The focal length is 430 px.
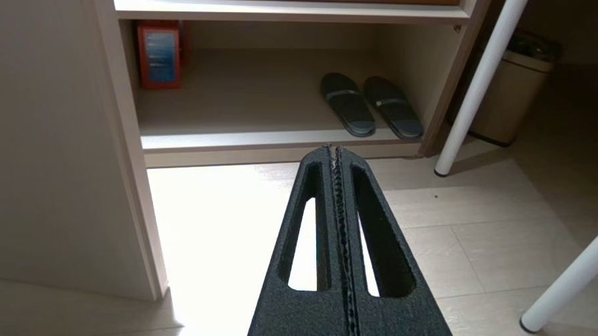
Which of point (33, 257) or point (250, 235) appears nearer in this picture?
point (33, 257)

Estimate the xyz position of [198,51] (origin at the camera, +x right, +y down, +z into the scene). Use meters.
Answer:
(-0.336, -0.383, 1.436)

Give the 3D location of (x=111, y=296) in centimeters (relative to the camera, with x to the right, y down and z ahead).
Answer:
(-38.4, 26.2, 85.5)

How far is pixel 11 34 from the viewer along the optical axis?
1.572 ft

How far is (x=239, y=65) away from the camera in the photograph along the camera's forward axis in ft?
4.609

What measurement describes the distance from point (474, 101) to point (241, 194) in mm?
629

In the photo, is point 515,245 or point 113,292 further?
point 515,245

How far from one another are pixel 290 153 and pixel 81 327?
662mm

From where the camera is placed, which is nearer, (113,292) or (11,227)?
(11,227)

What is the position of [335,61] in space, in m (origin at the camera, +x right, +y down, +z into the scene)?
(0.122, -0.355, 1.462)

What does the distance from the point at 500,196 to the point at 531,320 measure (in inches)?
15.98

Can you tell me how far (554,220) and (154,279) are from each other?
1.024 meters

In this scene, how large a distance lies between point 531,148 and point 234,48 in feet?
3.343

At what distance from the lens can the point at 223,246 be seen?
3.252ft

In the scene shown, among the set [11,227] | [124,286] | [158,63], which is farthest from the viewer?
[158,63]

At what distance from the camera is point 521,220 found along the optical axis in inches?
45.02

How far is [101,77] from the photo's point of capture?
0.517m

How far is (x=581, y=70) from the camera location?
1.790 metres

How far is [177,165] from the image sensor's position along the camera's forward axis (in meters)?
1.168

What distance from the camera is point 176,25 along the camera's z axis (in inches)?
46.90

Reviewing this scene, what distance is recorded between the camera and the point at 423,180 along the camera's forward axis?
3.999 feet

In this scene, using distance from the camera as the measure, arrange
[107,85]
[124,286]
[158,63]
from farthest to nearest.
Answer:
1. [158,63]
2. [124,286]
3. [107,85]

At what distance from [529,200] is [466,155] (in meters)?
0.219
